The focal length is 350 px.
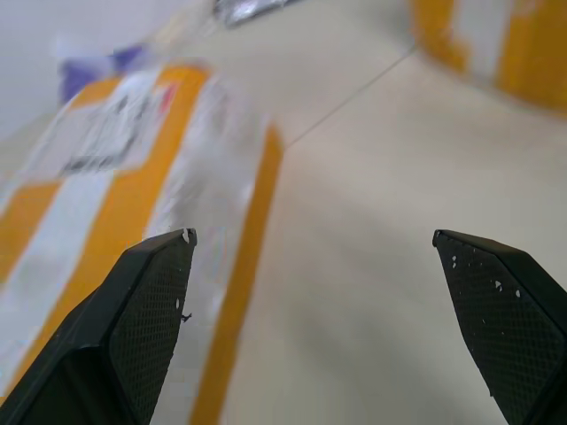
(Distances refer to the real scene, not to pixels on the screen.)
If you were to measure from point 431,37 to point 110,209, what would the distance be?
10.42 inches

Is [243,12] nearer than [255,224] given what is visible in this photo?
No

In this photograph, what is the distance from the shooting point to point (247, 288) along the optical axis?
24.5 centimetres

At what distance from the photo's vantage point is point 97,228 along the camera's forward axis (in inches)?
7.94

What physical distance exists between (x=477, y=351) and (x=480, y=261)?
0.070ft

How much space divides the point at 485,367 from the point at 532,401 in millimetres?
15

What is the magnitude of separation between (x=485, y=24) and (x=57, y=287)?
1.003 ft

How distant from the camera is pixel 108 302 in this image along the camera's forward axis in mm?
62

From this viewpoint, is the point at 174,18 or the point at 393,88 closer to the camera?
the point at 393,88

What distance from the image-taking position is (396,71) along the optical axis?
0.310 m

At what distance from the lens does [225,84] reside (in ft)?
0.824

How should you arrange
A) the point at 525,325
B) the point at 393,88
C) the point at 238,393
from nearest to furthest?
1. the point at 525,325
2. the point at 238,393
3. the point at 393,88

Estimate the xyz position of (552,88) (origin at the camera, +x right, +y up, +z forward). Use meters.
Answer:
(0.174, 0.081, 0.220)

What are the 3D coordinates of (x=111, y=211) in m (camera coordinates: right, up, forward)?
(-0.101, 0.002, 0.205)

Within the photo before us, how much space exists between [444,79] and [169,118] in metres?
0.221

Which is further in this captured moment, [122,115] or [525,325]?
[122,115]

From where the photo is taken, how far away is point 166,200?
19.7 centimetres

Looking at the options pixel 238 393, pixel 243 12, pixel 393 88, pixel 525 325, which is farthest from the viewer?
pixel 243 12

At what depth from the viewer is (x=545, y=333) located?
0.060m

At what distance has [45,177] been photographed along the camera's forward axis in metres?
0.243

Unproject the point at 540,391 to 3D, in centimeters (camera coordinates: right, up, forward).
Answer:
(4.6, -3.1, 6.1)

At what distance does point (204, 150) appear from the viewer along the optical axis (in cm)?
22.1
